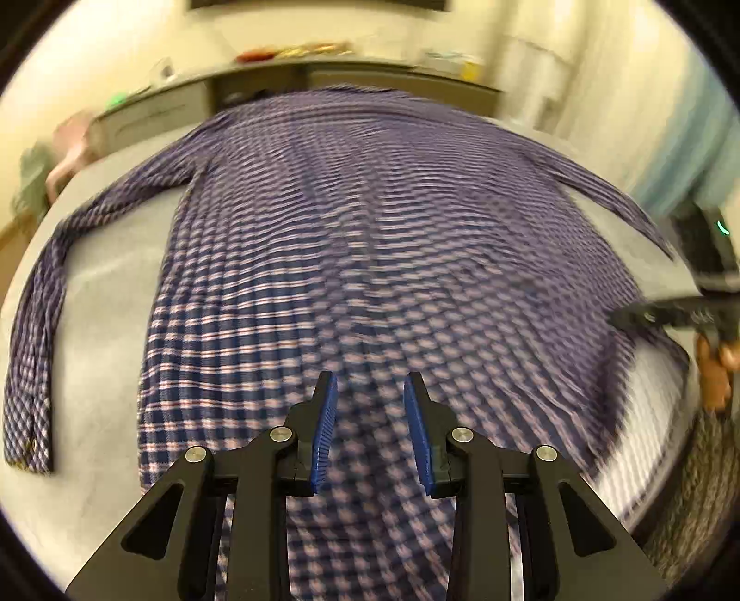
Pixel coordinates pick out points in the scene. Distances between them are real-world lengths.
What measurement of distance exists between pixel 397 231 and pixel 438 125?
0.925 ft

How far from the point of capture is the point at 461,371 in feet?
0.492

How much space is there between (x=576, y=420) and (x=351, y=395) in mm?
137

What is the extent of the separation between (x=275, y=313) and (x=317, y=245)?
0.059 m

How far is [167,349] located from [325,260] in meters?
0.113

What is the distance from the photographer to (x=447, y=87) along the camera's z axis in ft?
3.908

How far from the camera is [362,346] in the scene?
0.152 metres

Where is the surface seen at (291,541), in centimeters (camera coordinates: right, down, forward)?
(-3.4, 10.3, 9.4)

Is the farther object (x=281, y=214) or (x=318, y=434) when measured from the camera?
(x=281, y=214)

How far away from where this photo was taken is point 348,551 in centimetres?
9.4

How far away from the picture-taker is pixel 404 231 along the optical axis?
0.691 feet

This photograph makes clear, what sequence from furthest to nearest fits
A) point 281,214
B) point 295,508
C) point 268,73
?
point 268,73 > point 281,214 > point 295,508

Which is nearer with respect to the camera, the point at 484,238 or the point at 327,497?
the point at 327,497

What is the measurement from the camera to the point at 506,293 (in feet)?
0.610

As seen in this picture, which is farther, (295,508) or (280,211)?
(280,211)

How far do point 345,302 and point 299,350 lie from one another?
0.128ft

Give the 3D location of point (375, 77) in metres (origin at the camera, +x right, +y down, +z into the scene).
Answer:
(0.033, -1.126, 1.083)

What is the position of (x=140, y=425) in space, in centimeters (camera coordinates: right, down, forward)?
(-12.2, 6.2, 10.9)

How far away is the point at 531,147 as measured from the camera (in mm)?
378

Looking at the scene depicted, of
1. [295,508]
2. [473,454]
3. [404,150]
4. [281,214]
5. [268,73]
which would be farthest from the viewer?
[268,73]

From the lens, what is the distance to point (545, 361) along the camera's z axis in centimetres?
15.8

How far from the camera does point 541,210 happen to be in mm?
262

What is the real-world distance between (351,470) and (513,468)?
77 millimetres
